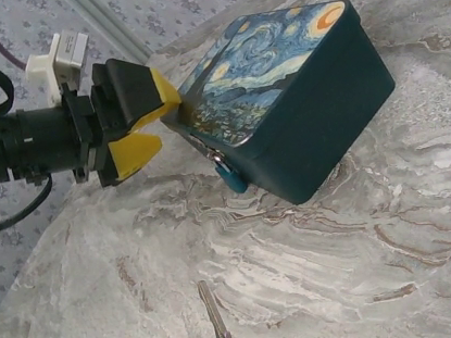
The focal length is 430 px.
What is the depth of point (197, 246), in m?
0.384
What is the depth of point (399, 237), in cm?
24.8
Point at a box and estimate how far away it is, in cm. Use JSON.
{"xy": [292, 83], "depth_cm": 27.6}
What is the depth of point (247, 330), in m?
0.288
